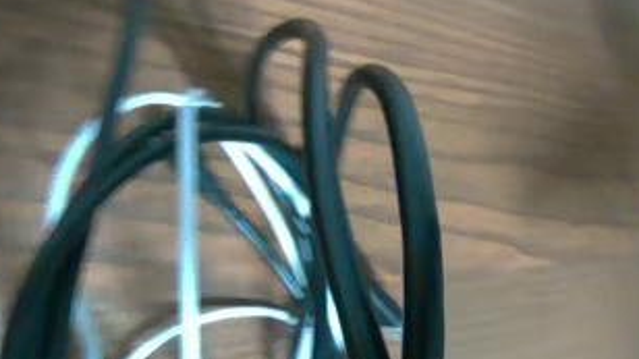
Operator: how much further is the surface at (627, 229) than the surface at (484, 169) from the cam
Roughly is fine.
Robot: 7 cm
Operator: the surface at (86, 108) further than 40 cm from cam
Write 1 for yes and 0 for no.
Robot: 0
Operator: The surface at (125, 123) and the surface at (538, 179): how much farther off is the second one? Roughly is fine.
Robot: 12 cm
